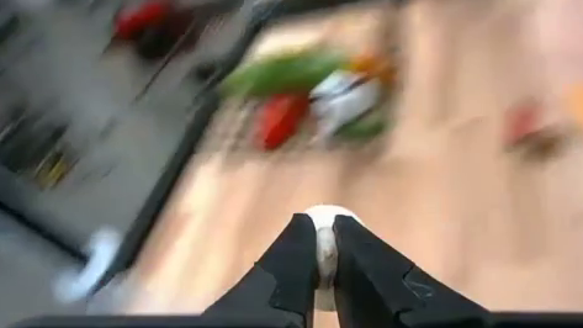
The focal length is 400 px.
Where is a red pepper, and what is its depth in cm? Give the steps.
Pixel: (285, 110)
Endpoints: (283, 95), (283, 142)
Apparent span = 142 − 95 = 47 px
Actual span ≈ 6.0 cm
Depth = focal length × actual span ÷ apparent span = 400 × 6.0 ÷ 47 = 51.1 cm
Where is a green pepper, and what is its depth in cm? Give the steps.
Pixel: (290, 72)
Endpoints: (281, 53), (287, 93)
Apparent span = √((287 − 281)² + (93 − 53)²) = 40 px
Actual span ≈ 5.1 cm
Depth = focal length × actual span ÷ apparent span = 400 × 5.1 ÷ 40 = 51.0 cm
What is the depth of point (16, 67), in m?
3.995
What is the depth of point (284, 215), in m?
0.426
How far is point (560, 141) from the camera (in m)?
0.349
